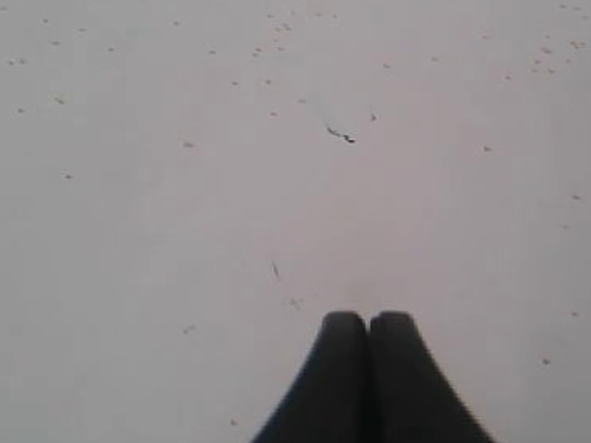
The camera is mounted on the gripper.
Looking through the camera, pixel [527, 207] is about 11.2 inches away.
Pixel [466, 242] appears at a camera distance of 11.0 inches.
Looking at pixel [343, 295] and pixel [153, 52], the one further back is pixel [153, 52].
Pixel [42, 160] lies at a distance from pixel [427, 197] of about 6.2 inches.
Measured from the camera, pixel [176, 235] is 11.7 inches away.
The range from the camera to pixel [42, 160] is 13.0 inches.
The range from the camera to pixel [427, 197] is 11.6 inches.
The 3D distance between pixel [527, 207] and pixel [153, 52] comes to 7.4 inches.
